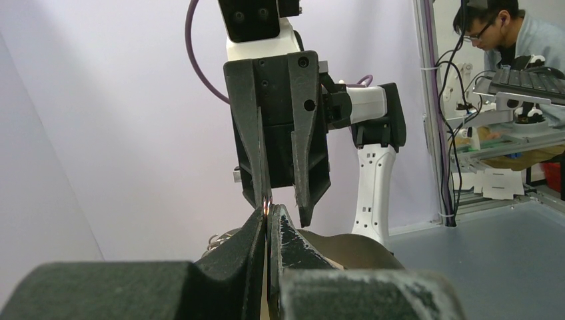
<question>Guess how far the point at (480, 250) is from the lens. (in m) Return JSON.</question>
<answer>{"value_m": 0.646}</answer>
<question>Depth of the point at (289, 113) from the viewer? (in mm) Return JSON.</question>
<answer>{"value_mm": 209}</answer>
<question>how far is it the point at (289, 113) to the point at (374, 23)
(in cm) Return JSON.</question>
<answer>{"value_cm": 59.3}</answer>
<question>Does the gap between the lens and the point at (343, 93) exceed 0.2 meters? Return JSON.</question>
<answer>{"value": true}</answer>
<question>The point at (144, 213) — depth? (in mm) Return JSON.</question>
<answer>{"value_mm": 862}</answer>
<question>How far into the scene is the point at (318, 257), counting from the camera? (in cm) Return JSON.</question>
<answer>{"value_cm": 8.3}</answer>
